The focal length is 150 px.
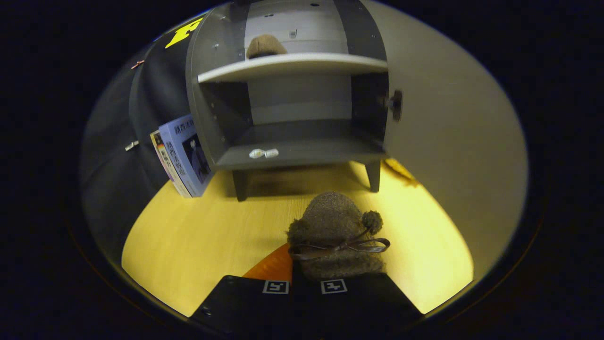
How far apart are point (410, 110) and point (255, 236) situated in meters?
0.362

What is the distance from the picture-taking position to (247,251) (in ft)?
0.788

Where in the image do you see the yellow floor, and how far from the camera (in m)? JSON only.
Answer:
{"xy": [198, 236], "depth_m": 0.261}

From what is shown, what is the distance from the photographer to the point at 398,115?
19.6 centimetres

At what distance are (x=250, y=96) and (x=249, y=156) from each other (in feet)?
1.055

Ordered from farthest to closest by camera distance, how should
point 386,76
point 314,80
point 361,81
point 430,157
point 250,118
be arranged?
point 250,118 > point 314,80 > point 361,81 > point 386,76 > point 430,157

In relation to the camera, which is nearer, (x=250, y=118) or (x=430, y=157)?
(x=430, y=157)

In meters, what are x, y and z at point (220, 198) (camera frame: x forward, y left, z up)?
(0.374, 0.236, -0.070)

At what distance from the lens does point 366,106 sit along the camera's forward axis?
328 mm

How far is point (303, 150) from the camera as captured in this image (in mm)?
282

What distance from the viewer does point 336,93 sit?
1.411 ft

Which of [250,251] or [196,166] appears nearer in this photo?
[250,251]

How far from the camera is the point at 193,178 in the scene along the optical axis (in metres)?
0.344

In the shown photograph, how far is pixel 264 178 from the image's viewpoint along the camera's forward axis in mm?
447

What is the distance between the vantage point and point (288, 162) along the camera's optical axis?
0.256 meters

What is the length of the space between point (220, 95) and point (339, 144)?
0.955 feet

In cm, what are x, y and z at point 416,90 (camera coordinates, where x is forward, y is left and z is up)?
(13.4, -14.7, 13.0)

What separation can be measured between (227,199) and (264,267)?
13.22 inches
